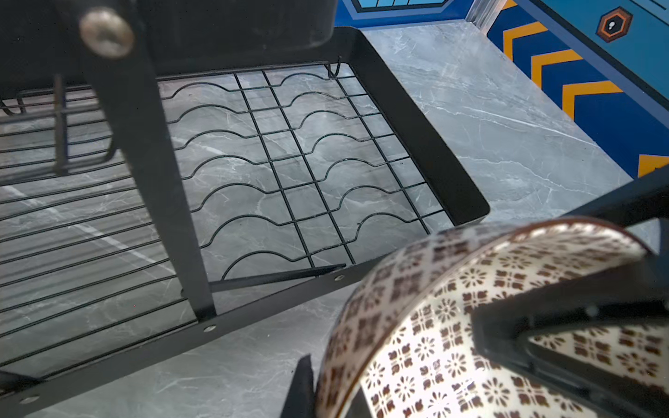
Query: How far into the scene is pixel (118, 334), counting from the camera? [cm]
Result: about 23.7 cm
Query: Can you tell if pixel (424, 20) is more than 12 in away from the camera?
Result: yes
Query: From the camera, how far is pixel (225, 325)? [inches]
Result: about 8.8 in
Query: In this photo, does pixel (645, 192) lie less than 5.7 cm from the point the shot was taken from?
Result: no
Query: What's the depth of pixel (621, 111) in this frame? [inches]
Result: about 20.8 in
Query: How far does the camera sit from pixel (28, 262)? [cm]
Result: about 24.6 cm
